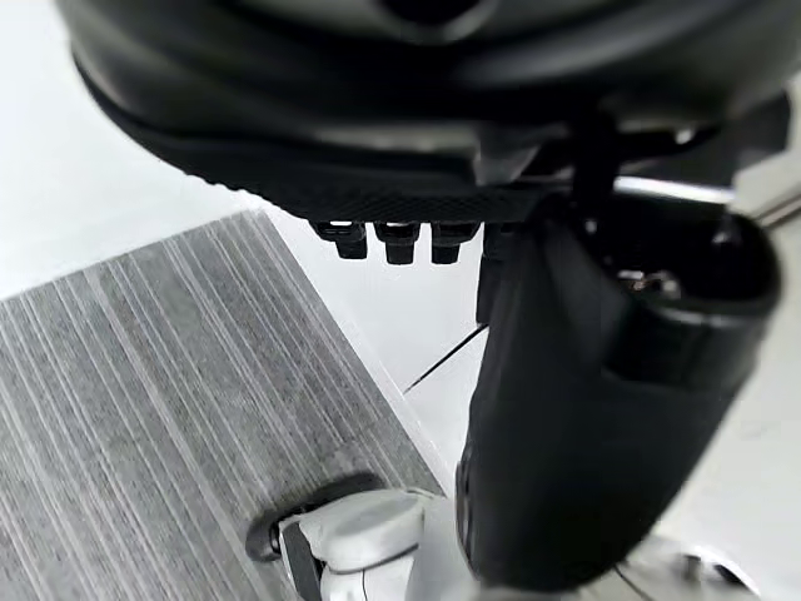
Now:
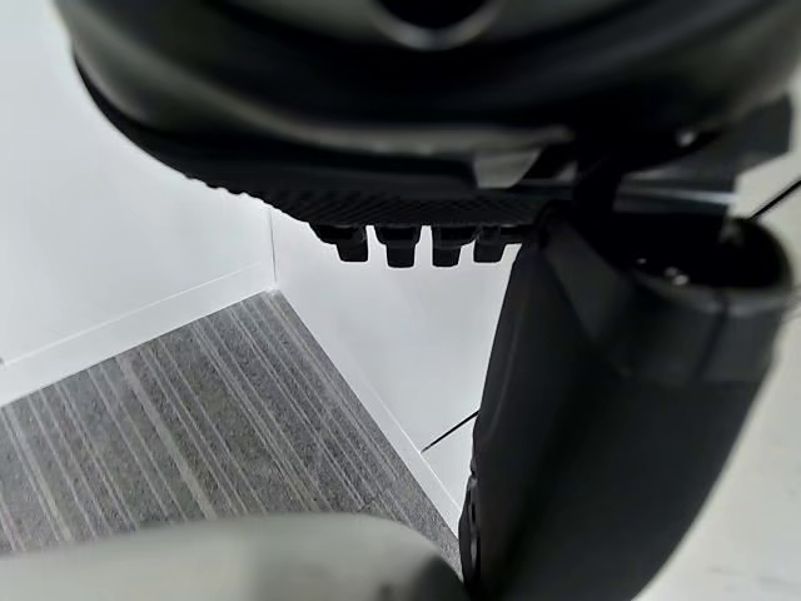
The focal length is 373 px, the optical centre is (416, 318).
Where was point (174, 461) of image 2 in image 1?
[143, 384]
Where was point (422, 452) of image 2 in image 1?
[404, 393]
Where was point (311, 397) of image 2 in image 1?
[292, 329]
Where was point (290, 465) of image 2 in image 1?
[266, 397]
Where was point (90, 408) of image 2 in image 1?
[56, 323]
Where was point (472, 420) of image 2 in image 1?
[451, 361]
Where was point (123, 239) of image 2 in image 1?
[62, 129]
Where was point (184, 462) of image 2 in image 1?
[153, 386]
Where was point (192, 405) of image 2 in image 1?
[163, 327]
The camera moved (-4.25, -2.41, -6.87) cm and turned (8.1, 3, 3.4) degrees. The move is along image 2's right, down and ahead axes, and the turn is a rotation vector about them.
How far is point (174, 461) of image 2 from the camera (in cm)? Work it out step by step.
Match in image 1: (143, 384)
Lens distortion: small
Corrected for the turn = (143, 384) rotated by (-8.1, -3, -3.4) degrees = (106, 463)
Shift in x = 106 - 174 = -68 px
Pixels from centre = 106 - 416 = -310 px
Depth = (focal length * move right - pixels from centre * move ahead) / shift = (373 * (-4.25) - (-310) * (-6.87)) / (-68) = (-1585.25 - 2129.7) / (-68) = -3714.95 / (-68) = 54.6 cm
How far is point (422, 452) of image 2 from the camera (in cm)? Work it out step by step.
Match in image 1: (404, 393)
Lens distortion: small
Corrected for the turn = (404, 393) rotated by (-8.1, -3, -3.4) degrees = (390, 451)
Shift in x = 390 - 422 = -32 px
Pixels from centre = 390 - 416 = -26 px
Depth = (focal length * move right - pixels from centre * move ahead) / shift = (373 * (-4.25) - (-26) * (-6.87)) / (-32) = (-1585.25 - 178.62) / (-32) = -1763.87 / (-32) = 55.1 cm
